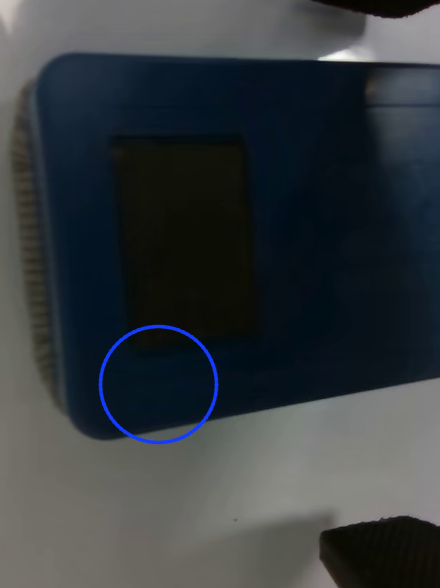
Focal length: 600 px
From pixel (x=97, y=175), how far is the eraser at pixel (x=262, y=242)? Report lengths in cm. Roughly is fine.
3 cm
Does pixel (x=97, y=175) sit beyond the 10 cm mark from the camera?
nope
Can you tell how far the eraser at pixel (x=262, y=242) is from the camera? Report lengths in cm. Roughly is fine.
9 cm
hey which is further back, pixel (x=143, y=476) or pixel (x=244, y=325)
pixel (x=143, y=476)
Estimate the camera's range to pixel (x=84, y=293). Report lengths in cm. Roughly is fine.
9 cm
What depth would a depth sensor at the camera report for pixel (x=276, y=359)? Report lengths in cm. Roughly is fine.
10 cm
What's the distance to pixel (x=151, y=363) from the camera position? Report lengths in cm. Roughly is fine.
9 cm
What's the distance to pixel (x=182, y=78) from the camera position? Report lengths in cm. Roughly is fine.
9 cm
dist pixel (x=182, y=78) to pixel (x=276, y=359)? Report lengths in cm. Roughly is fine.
5 cm
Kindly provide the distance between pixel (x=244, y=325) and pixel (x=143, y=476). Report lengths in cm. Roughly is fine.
4 cm
